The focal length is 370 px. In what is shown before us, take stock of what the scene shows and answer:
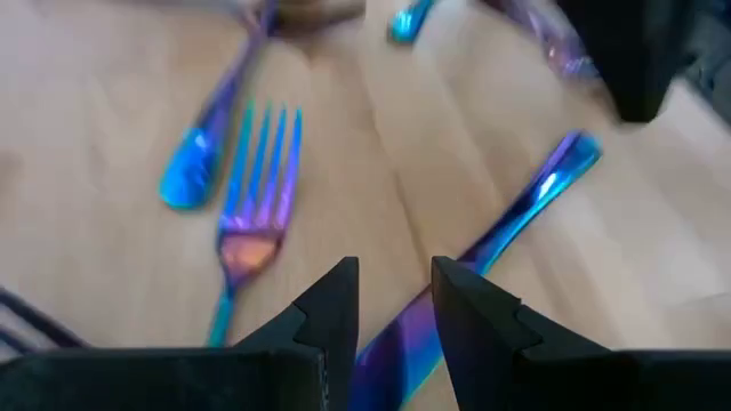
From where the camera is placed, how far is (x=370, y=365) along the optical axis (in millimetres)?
114

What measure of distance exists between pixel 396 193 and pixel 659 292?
118 mm

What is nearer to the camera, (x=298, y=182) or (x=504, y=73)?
(x=298, y=182)

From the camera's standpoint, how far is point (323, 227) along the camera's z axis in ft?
0.465

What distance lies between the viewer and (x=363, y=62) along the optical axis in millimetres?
202

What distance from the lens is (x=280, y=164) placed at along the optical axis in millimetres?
154

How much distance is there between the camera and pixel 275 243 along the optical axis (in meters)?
0.134

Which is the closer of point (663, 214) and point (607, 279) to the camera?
point (607, 279)

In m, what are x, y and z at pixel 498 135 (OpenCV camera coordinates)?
(0.066, -0.038, 0.189)

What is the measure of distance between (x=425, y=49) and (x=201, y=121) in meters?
0.135

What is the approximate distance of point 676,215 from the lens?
7.11 inches

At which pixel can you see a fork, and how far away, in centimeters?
(257, 171), 14.9 centimeters

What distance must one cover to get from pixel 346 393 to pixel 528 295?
3.54 inches

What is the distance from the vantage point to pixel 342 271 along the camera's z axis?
0.092 meters

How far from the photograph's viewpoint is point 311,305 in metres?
0.073

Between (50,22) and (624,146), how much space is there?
300 millimetres

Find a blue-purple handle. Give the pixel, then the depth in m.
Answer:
(537,187), 0.171 m

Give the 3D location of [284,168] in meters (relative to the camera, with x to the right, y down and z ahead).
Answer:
(-0.035, -0.017, 0.153)

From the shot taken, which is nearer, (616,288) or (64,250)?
(64,250)
